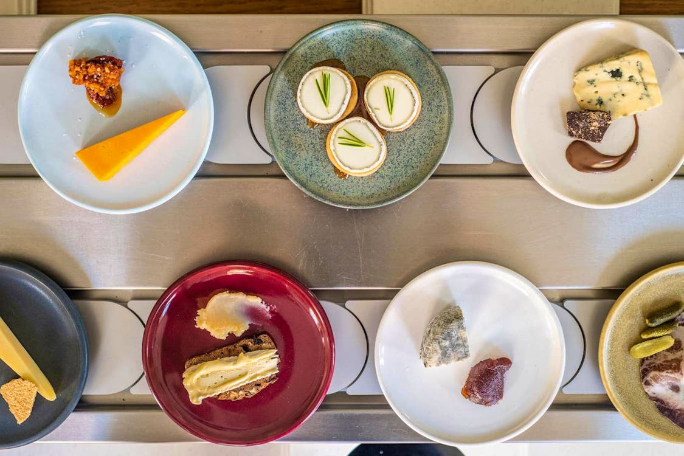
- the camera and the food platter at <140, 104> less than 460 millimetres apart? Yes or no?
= No.
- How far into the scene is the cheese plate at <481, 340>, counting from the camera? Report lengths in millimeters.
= 621
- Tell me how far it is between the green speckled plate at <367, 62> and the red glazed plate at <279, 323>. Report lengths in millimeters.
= 226
